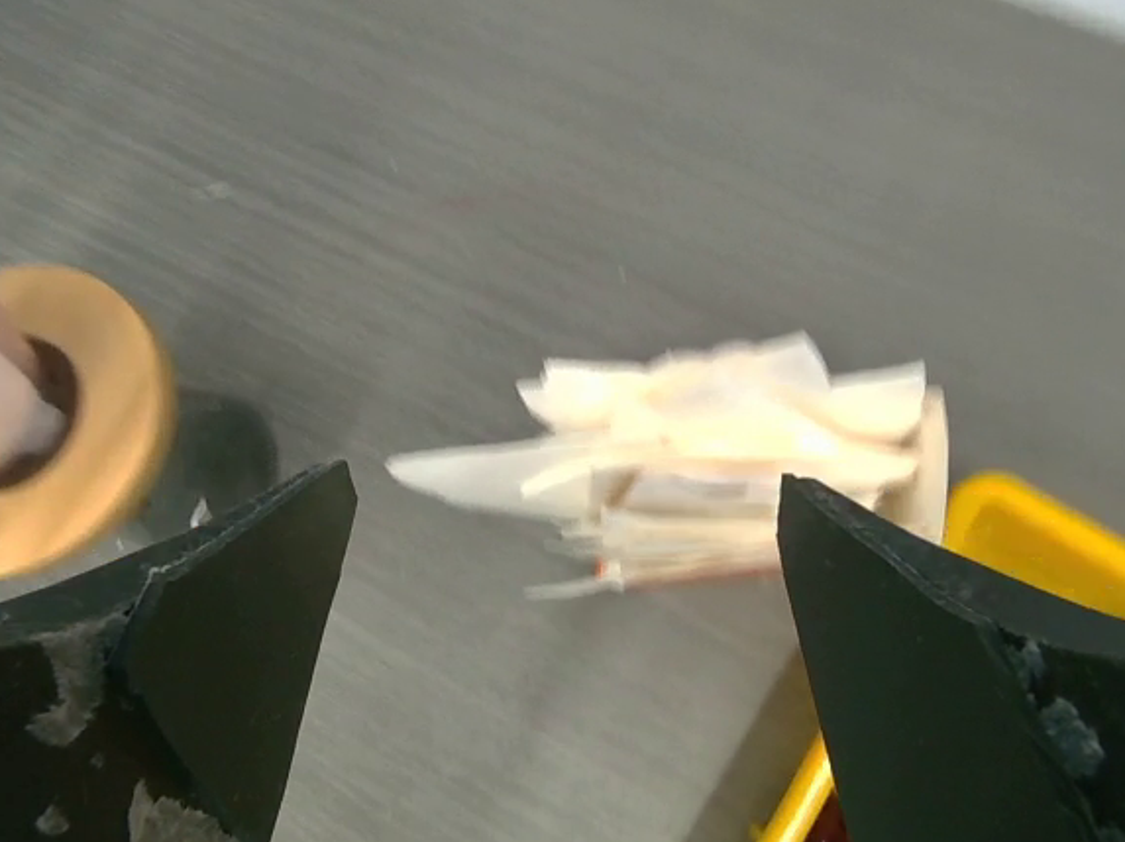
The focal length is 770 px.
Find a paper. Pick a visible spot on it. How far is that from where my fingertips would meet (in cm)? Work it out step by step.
Where the fingertips would meet: pixel (559, 492), depth: about 14.9 cm
Paper: pixel (656, 464), depth: about 27.9 cm
Forward = object depth - fingertip depth = 27.9 - 14.9 = 13.0 cm
Right of the fingertips: about 3.3 cm
Down from the fingertips: about 0.5 cm
Straight-line distance = sqrt(forward^2 + right^2 + down^2) = sqrt(13.0^2 + 3.3^2 + 0.5^2) = 13.4 cm
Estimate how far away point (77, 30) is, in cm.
50.6
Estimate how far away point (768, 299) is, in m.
0.421
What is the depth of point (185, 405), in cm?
43.0
